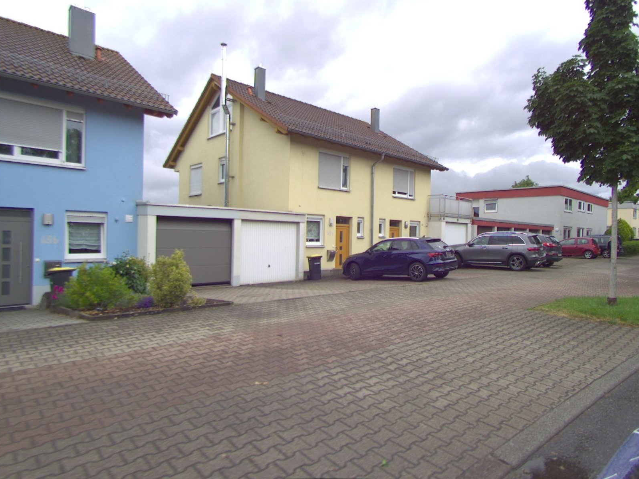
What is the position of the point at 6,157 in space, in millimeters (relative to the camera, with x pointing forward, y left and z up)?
(9809, 7613, 1924)

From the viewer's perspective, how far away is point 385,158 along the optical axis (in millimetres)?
19448

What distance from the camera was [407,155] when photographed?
19461 millimetres

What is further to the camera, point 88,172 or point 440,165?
point 440,165

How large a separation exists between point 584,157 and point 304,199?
32.8 feet

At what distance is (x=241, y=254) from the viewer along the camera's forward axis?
1346 cm

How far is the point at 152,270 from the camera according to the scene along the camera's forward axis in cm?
706

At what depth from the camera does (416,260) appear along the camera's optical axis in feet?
42.6

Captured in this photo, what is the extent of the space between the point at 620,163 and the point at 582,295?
316 cm

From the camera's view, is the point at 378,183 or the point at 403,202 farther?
the point at 403,202

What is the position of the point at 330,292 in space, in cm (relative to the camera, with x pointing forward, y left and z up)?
(920, -27, -119)

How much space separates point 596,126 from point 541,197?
3177cm

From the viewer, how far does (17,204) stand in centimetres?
1007

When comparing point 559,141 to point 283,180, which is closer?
point 559,141

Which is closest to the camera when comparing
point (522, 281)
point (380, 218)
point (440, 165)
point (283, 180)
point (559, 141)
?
point (559, 141)

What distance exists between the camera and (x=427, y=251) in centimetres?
1249

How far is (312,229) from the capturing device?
1682cm

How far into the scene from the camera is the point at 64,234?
10756mm

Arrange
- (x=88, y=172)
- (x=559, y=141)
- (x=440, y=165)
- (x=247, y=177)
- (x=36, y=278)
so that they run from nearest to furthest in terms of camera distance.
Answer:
(x=559, y=141), (x=36, y=278), (x=88, y=172), (x=247, y=177), (x=440, y=165)

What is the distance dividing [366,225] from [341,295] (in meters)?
10.2

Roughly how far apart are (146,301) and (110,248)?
190 inches

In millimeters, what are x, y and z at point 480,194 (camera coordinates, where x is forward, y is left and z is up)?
(39948, -16418, 4405)

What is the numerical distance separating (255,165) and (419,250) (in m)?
8.46
